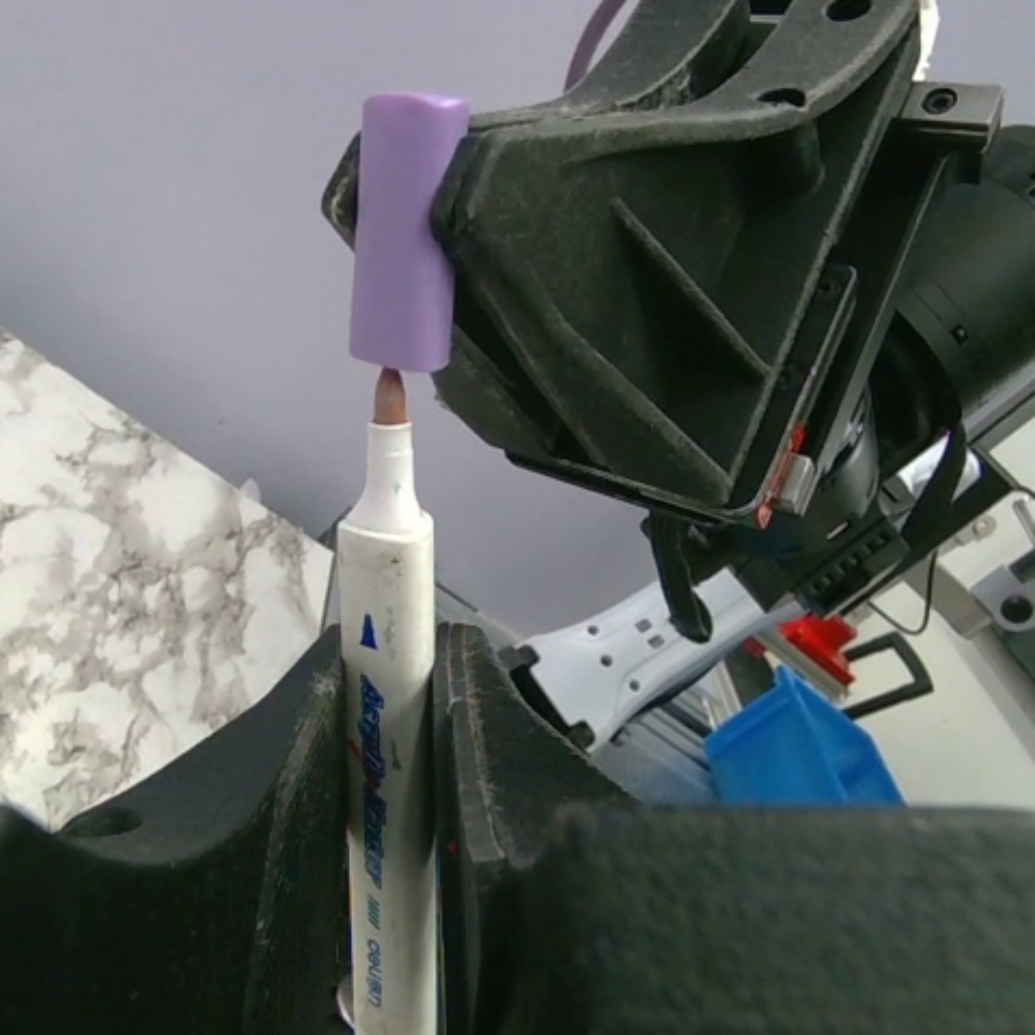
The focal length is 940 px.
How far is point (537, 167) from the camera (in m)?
0.110
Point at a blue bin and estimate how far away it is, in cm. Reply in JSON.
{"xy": [792, 755], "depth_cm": 81.9}
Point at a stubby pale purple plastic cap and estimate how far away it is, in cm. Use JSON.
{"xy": [417, 123], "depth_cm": 10.1}
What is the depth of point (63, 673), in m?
0.460
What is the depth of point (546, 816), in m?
0.075
